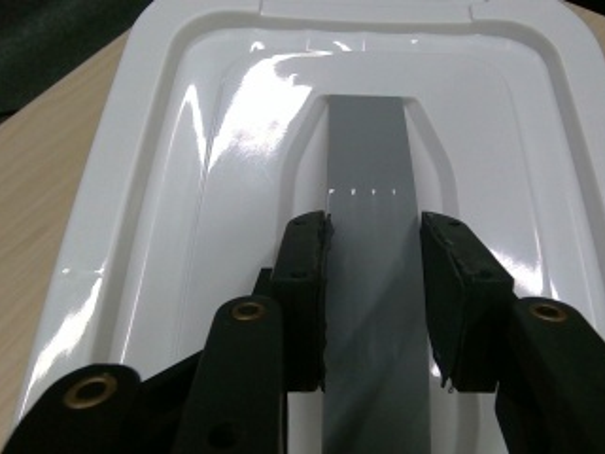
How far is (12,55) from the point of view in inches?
54.46

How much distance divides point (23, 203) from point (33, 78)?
124.4 cm

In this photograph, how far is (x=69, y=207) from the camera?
0.330 metres

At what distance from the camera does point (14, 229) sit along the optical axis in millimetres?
325

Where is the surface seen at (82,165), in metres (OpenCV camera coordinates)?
(-0.177, -0.050, 0.347)

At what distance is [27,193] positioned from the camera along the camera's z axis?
1.112 ft

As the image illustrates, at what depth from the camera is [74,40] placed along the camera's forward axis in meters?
1.389

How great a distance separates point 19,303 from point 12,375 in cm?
4.8

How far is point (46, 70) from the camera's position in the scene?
4.388ft

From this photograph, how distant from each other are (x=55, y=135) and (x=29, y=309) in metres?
0.152

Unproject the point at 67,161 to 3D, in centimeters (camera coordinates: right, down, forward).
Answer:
(-19.0, -5.3, 34.9)

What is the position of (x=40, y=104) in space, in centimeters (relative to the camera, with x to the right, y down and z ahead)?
(-23.0, -10.8, 38.1)

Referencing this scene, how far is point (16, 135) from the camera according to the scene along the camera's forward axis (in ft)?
1.207

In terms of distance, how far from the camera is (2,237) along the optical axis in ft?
1.060

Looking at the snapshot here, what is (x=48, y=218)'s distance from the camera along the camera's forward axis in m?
0.327
